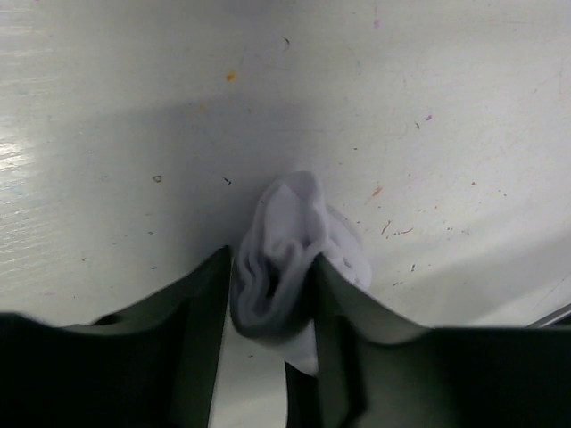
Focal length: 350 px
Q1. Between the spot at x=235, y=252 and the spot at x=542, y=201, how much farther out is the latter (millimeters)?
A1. 97 millimetres

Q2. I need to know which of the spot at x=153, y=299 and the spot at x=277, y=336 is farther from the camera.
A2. The spot at x=277, y=336

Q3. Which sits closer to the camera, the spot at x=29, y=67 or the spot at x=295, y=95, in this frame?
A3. The spot at x=29, y=67

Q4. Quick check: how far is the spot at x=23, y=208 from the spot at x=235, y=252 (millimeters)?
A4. 79 millimetres

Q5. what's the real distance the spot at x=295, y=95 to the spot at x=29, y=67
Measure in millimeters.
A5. 81 millimetres

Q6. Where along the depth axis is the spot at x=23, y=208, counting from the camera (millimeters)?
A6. 110 millimetres

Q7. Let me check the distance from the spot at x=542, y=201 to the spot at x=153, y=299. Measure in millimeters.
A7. 278 millimetres

